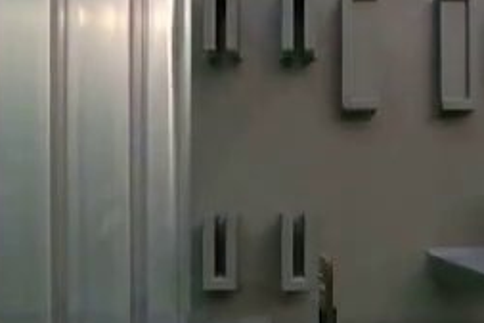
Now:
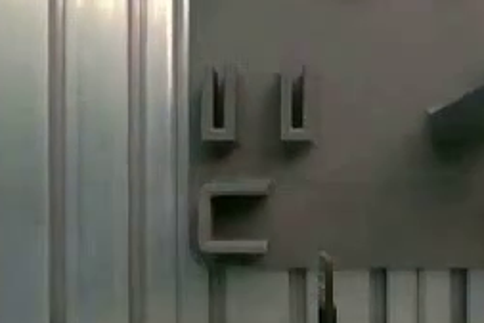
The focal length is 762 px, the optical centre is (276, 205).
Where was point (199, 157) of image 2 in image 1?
[201, 299]
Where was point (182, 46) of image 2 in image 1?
[184, 178]
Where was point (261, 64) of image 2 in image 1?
[262, 202]
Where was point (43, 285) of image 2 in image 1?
out of view
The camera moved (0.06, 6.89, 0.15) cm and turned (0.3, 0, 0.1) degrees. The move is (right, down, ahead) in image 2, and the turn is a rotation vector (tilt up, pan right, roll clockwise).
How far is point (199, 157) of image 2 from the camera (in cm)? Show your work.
Same point in image 1: (201, 299)
Lens distortion: small
With the camera's turn undone = (201, 299) rotated by (-0.3, 0, -0.1) degrees = (201, 303)
Shift in y = 303 - 157 = 146 px
Pixels from centre = 303 - 205 = 98 px
Depth = (focal length × move down - pixels from centre × move ahead) / shift = (762 × 6.89 - 98 × 0.15) / 146 = (5250.18 - 14.7) / 146 = 5235.48 / 146 = 35.9 cm
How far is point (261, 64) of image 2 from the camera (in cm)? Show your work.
Same point in image 1: (262, 202)
Lens distortion: small
With the camera's turn undone = (262, 202) rotated by (-0.3, 0, -0.1) degrees = (262, 206)
Shift in y = 206 - 64 = 142 px
Pixels from centre = 206 - 205 = 1 px
Depth = (focal length × move down - pixels from centre × move ahead) / shift = (762 × 6.89 - 1 × 0.15) / 142 = (5250.18 - 0.15) / 142 = 5250.03 / 142 = 37.0 cm
